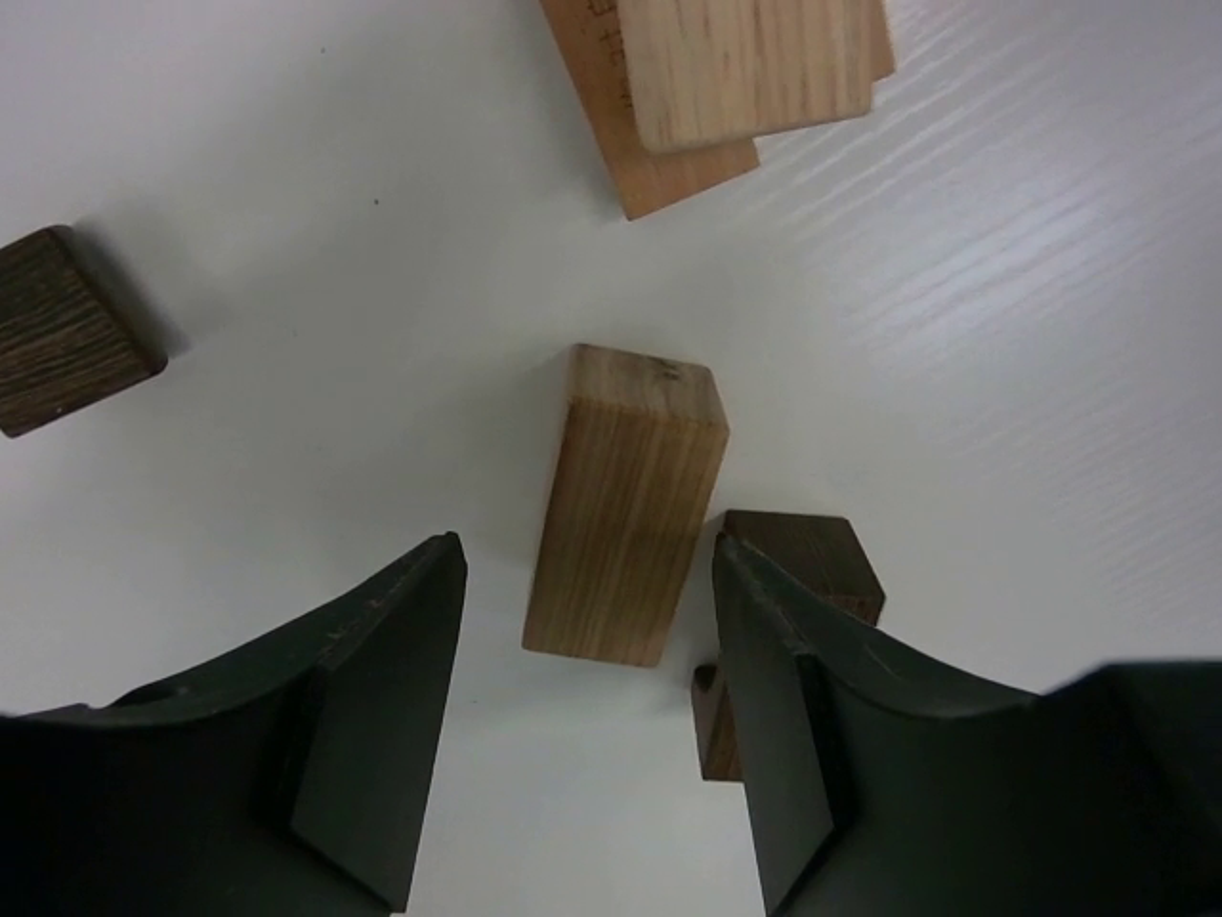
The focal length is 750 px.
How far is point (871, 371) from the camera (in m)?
0.16
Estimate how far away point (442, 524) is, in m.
0.17
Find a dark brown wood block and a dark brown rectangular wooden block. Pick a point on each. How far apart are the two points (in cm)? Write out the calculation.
Dark brown wood block: pixel (73, 352), depth: about 13.7 cm
Dark brown rectangular wooden block: pixel (646, 430), depth: about 13.2 cm
Offset in the image plane: about 10.7 cm
Depth offset = 13.7 - 13.2 = 0.5 cm
Total distance = sqrt(offset in the image plane^2 + depth offset^2) = sqrt(10.7^2 + 0.5^2) = 10.7 cm
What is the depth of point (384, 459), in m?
0.17
